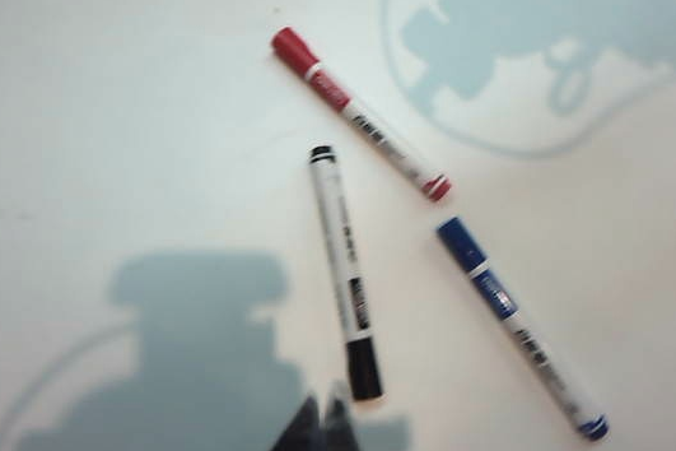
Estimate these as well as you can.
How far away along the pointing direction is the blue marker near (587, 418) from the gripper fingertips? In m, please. ~0.155 metres
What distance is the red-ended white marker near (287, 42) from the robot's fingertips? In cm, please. ~29.7 centimetres
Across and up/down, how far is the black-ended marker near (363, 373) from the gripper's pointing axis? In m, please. left by 0.001 metres / down by 0.157 metres
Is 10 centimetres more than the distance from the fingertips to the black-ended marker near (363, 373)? no
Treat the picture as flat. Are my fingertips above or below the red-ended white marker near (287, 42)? below
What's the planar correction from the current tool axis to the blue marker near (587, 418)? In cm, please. right by 12.2 centimetres / down by 18.5 centimetres
